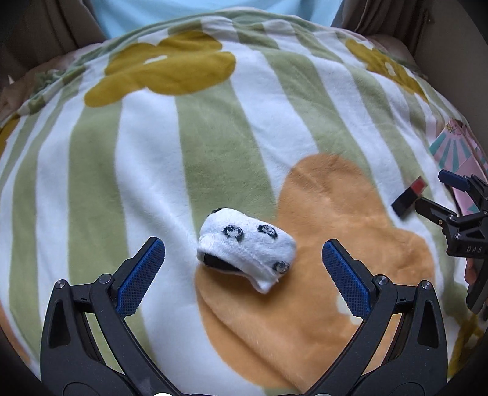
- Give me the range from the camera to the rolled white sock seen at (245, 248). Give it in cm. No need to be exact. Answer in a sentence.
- Seen from the camera, the rolled white sock seen at (245, 248) lies at a depth of 12 centimetres.
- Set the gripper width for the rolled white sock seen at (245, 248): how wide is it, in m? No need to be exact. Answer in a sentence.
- A grasp on the rolled white sock seen at (245, 248) requires a jaw opening of about 0.04 metres.
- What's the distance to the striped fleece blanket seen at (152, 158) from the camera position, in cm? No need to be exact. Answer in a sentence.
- The striped fleece blanket seen at (152, 158) has a depth from the camera of 16 centimetres.
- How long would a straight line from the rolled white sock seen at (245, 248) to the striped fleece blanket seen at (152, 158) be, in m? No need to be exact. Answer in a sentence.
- The vector from the rolled white sock seen at (245, 248) to the striped fleece blanket seen at (152, 158) has a length of 0.11 metres.
